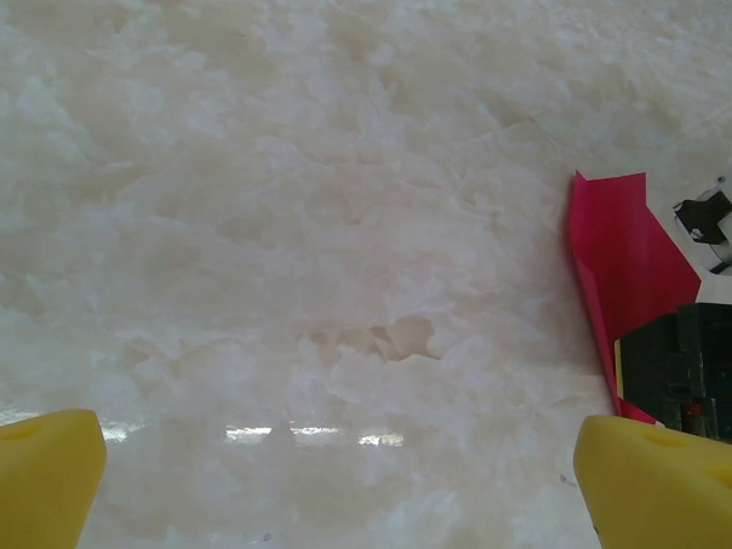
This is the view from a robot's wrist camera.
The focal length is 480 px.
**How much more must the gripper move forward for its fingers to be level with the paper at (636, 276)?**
about 212 mm

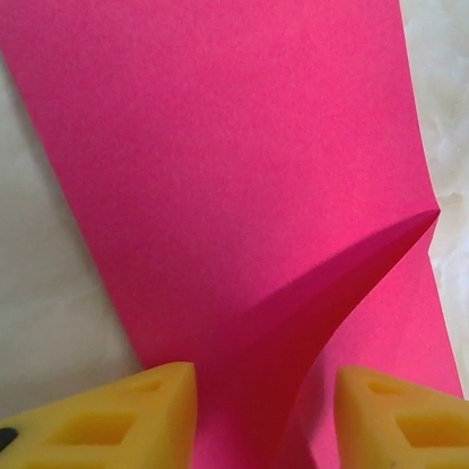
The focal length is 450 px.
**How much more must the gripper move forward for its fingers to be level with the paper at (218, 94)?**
about 31 mm

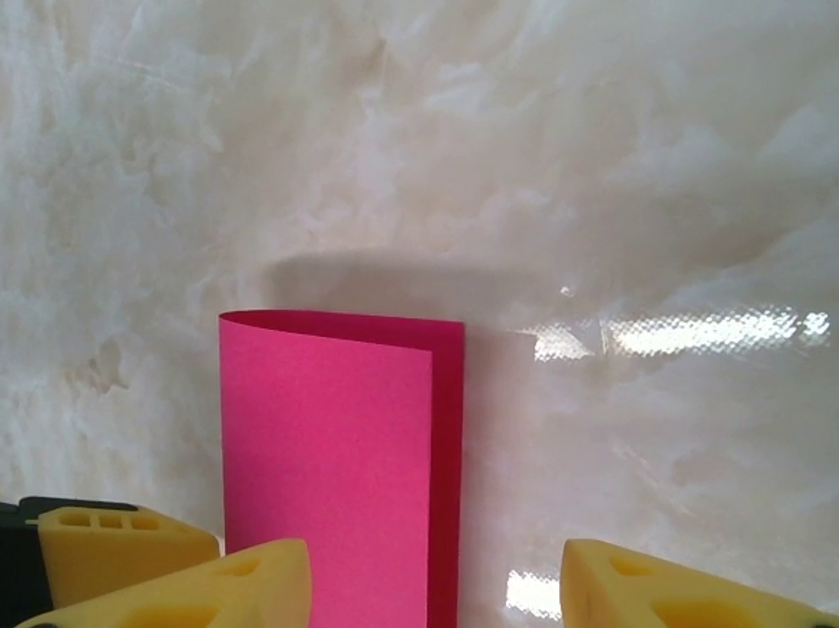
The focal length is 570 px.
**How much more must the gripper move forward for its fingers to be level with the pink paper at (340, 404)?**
about 71 mm

